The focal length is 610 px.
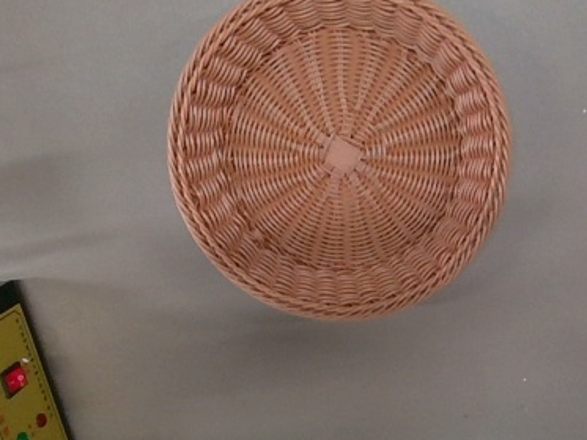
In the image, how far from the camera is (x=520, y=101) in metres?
0.552

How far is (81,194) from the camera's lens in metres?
0.618

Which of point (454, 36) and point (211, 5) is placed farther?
point (211, 5)

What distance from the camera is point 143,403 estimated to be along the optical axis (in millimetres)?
659

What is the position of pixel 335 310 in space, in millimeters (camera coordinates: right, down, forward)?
(39, 83, 552)

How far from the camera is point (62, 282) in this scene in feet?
2.100

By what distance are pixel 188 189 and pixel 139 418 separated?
0.278 m

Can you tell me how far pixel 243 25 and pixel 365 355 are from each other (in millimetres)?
334

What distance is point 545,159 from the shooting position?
22.02 inches

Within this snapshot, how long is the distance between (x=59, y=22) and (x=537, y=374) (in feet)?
1.871

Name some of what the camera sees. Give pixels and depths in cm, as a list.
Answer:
- bare wicker basket (340, 148): 56.6 cm

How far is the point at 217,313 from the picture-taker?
628mm

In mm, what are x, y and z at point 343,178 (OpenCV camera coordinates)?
(48, -38, 571)

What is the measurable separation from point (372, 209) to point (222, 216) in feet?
0.454

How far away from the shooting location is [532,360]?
60.0 centimetres

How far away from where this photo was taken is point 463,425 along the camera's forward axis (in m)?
0.623

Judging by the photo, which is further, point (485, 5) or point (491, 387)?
point (491, 387)

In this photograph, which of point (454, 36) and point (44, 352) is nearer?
point (454, 36)
